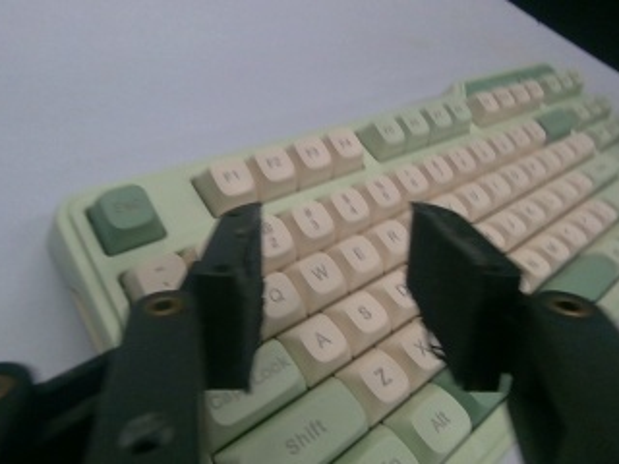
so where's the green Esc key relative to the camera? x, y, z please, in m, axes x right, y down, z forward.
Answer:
[-0.051, -0.004, 0.127]
